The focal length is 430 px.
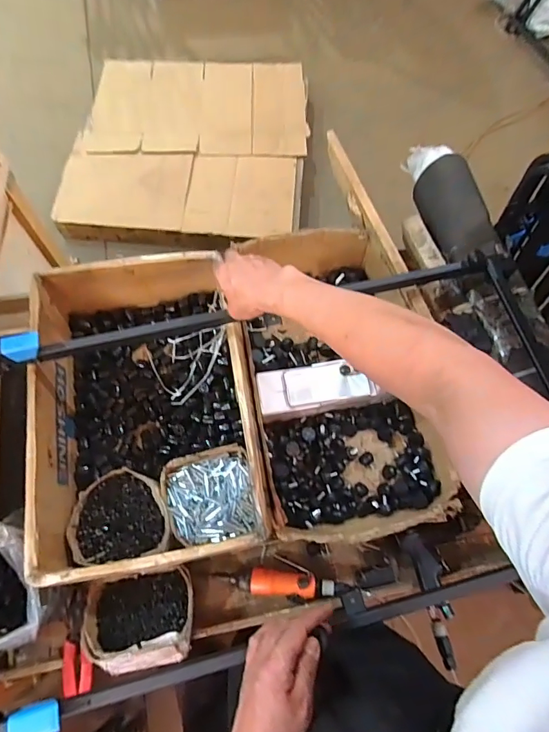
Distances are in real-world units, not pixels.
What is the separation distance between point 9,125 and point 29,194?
406 millimetres

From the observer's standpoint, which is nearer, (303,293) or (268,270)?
(303,293)

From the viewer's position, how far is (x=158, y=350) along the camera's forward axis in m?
0.889

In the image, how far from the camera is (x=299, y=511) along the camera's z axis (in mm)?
772

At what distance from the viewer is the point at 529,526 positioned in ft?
0.897

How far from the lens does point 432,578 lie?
76.0 centimetres

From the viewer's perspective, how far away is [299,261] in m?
0.933

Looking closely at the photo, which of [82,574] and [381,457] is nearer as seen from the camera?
[82,574]

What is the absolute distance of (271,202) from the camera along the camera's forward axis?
5.958 feet

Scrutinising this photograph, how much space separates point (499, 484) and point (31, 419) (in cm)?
65.8

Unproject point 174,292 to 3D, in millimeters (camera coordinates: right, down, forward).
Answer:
(-204, -150, 872)

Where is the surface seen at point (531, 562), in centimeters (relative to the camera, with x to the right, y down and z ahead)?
(16.3, 12.5, 27.2)

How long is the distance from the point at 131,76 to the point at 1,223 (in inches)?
56.08

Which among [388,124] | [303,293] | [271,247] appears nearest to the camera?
[303,293]

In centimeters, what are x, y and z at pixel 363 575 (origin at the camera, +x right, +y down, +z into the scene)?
(16.6, 39.1, 80.0)

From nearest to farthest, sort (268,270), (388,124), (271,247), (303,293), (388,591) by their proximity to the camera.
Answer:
(303,293)
(268,270)
(388,591)
(271,247)
(388,124)

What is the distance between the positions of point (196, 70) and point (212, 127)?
1.384 feet

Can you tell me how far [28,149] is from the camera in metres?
2.050

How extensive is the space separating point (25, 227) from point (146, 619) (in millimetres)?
1091

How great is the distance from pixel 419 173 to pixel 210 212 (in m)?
1.030

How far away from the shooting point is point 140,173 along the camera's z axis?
183.6cm

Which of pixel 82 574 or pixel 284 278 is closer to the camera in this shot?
pixel 284 278

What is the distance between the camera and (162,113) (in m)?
1.970
